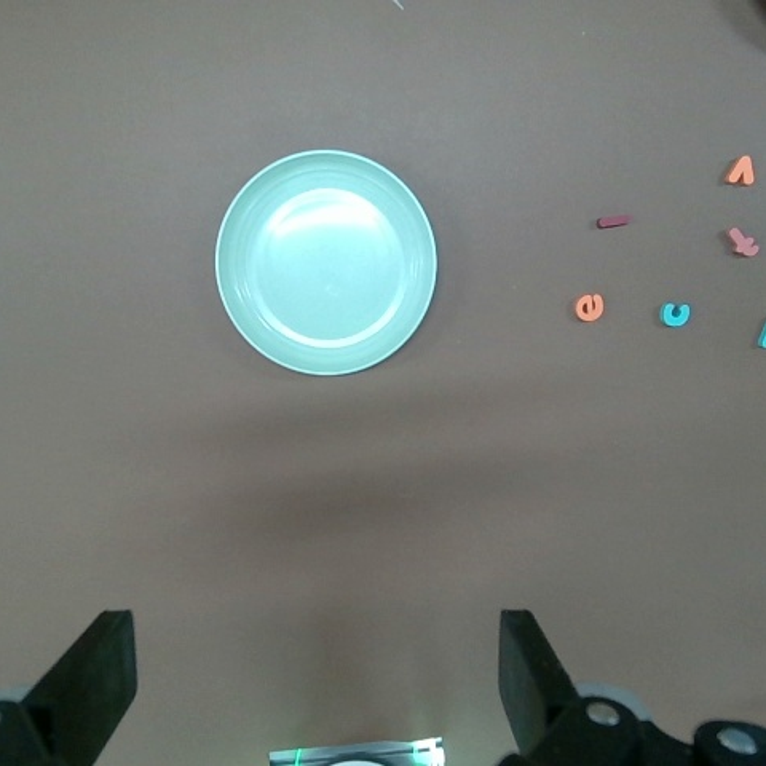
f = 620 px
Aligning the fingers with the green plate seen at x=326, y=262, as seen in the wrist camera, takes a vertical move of 14.3 cm up.
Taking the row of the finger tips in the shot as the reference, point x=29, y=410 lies above it.
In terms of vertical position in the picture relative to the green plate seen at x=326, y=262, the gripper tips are further down.
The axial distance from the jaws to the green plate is 42.1 cm.
